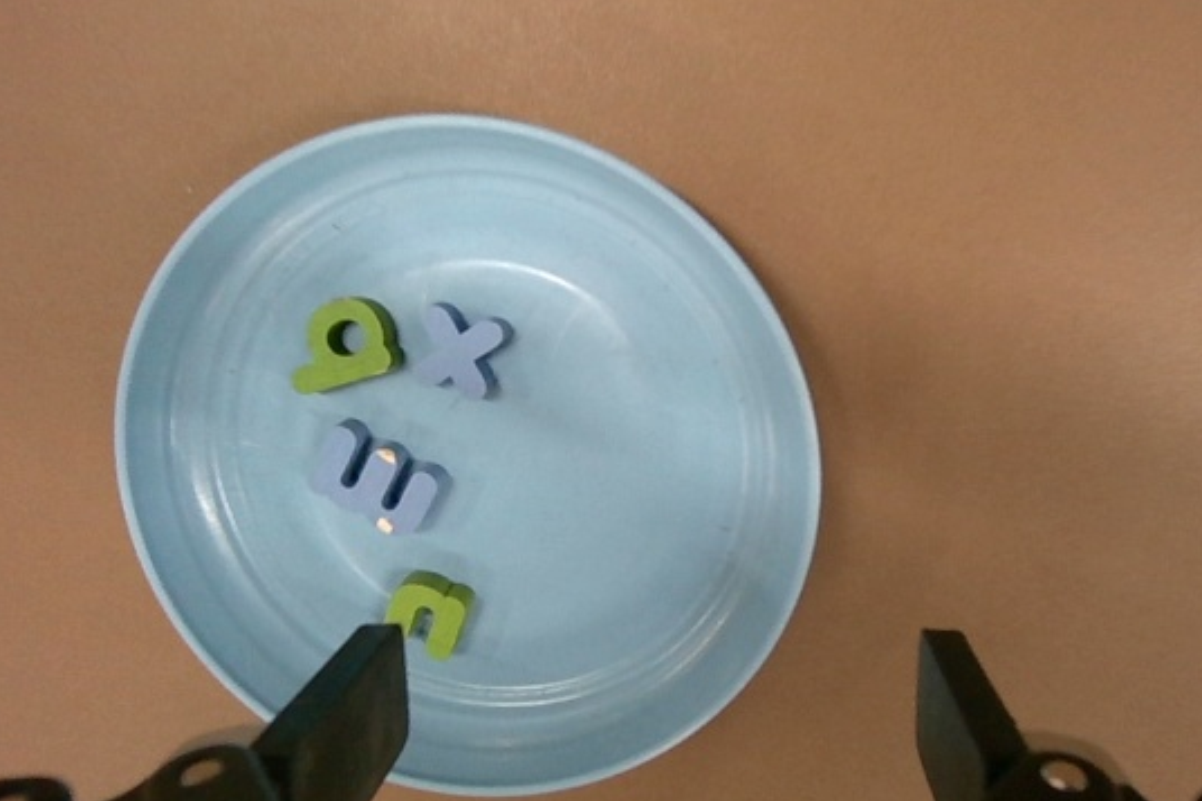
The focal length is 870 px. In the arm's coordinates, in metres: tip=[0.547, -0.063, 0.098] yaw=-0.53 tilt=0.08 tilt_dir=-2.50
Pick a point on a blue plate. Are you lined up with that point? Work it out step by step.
Blue plate: at (626, 512)
Spot straight below the gripper: (691, 502)
Offset right in the picture ≈ -0.020 m
Offset up in the picture ≈ -0.004 m
Picture right, in the arm's axes = (cos(yaw), sin(yaw)) = (cos(-0.53), sin(-0.53)) = (0.863, -0.506)
Picture up, in the arm's axes = (-sin(yaw), cos(yaw)) = (0.506, 0.863)
Move = offset right * picture right + offset up * picture up = -0.020 * (0.863, -0.506) + (-0.004) * (0.506, 0.863) = (-0.019, 0.007) m
Target = tip + move = (0.547, -0.063) + (-0.019, 0.007) = (0.528, -0.056) m
Length of the move = sqrt((-0.019)^2 + 0.007^2) = 0.02025 m
Lined up (within 0.02 m)? 0.02025 >= 0.02, so no
